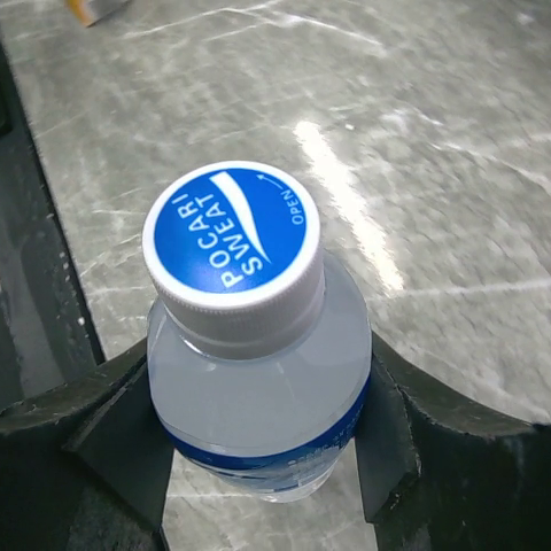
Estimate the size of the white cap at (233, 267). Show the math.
Actual span ≈ 3.5 cm
Opposite edges: (224, 162), (241, 358)
Span in pixels = √((241 - 224)² + (358 - 162)²) = 197 px
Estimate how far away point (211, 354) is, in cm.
8.5
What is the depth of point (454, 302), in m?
0.309
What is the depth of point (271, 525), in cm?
29.9
